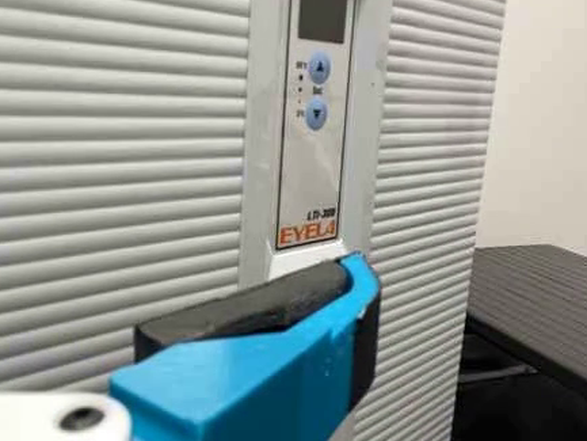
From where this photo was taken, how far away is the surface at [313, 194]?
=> 0.256 m
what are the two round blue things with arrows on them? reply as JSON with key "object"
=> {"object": "up and down buttons"}
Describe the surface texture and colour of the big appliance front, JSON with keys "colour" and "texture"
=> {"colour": "white/light grey", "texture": "horizontal ridges"}
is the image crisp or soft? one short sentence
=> It's a bit soft and low-res, with fine detail smeared.
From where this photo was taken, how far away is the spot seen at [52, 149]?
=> 0.178 m
